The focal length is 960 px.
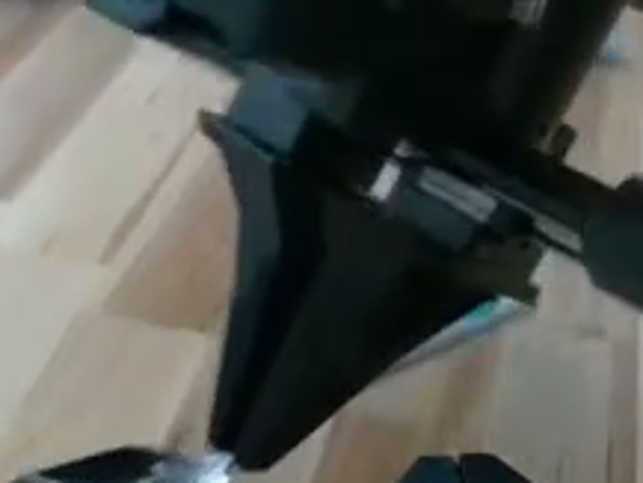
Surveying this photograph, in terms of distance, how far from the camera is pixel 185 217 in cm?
34.8

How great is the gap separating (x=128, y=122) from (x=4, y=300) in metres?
0.11

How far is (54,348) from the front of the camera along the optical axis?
0.30 meters

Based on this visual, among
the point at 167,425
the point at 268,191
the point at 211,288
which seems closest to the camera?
the point at 268,191

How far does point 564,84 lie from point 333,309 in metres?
0.07

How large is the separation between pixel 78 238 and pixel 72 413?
0.266 ft

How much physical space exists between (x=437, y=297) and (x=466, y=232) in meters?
0.04

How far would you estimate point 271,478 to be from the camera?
25.9 centimetres

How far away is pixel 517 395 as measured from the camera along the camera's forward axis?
0.935 feet

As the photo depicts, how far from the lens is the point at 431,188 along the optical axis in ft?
0.66

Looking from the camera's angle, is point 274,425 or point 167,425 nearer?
point 274,425

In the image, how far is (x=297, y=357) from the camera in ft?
0.72

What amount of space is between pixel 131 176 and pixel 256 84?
157 millimetres

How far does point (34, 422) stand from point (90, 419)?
0.051 ft

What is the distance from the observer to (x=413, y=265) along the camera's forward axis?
0.21 m

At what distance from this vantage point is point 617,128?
40.3 centimetres

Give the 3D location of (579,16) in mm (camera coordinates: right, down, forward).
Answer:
(53, -46, 199)

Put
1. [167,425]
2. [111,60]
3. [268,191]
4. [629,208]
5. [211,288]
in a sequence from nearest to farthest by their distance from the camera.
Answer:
[629,208] → [268,191] → [167,425] → [211,288] → [111,60]

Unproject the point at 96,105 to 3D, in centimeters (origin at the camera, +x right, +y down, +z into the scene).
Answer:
(-9.2, -5.5, 40.5)

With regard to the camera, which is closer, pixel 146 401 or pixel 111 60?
pixel 146 401

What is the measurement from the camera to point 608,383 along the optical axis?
11.39 inches

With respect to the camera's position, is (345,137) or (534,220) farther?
(345,137)

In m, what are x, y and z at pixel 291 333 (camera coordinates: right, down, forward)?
(-0.007, 0.021, 0.215)
